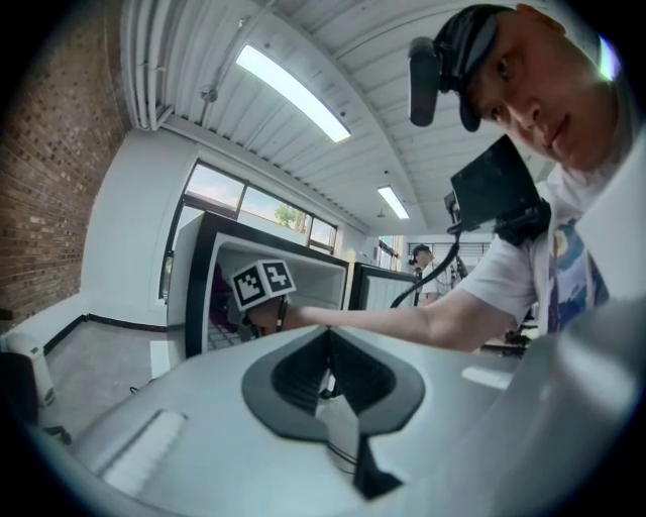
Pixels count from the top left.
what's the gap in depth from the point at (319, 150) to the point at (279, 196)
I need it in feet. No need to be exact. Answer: 3
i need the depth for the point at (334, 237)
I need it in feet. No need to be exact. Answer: 13
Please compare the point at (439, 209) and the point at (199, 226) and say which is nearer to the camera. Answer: point at (199, 226)
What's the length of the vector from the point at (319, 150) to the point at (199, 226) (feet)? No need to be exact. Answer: 7
